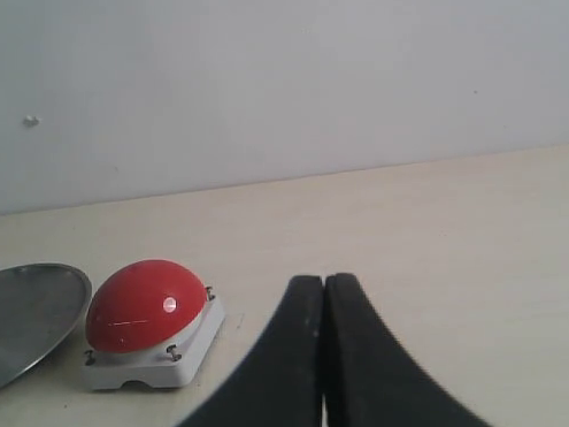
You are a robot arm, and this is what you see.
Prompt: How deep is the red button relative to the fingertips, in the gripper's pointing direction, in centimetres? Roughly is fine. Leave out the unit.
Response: 25

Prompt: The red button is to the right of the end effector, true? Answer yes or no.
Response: No

